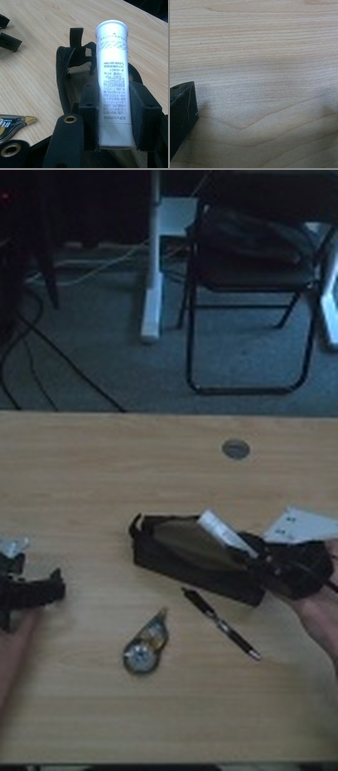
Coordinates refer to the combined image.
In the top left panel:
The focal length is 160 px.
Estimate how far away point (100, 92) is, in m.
0.102
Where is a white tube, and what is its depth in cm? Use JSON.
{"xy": [112, 88], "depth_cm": 10.3}
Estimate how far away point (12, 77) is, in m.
0.264
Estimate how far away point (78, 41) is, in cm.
23.6
